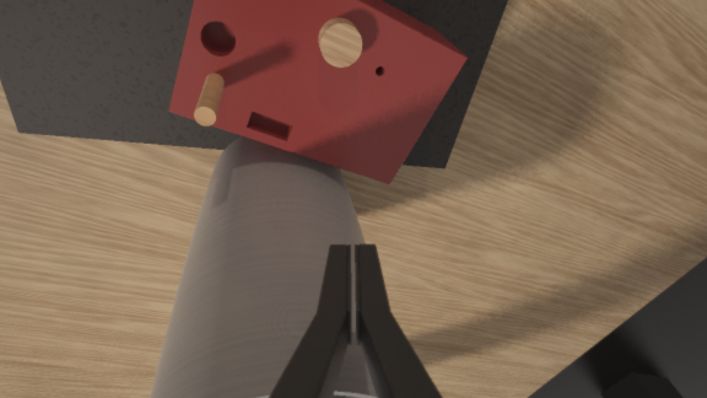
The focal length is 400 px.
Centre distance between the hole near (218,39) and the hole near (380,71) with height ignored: 77 millimetres
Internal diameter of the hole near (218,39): 15 millimetres
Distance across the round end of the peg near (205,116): 8 millimetres
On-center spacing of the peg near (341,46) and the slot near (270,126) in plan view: 56 millimetres
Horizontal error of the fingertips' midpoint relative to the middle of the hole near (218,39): 51 millimetres
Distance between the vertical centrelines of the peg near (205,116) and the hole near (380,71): 80 millimetres
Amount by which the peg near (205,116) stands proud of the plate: 38 millimetres
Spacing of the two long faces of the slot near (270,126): 10 millimetres
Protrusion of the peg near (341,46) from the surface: 10 millimetres
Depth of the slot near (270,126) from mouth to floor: 8 millimetres
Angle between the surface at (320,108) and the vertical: 90°
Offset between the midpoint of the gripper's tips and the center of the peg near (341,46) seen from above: 29 millimetres
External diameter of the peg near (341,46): 19 millimetres
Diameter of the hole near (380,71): 5 millimetres
